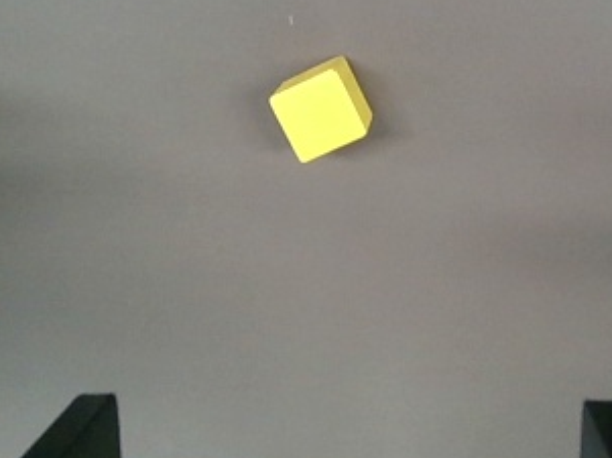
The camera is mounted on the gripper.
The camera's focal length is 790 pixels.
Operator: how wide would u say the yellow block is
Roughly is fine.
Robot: 6 centimeters
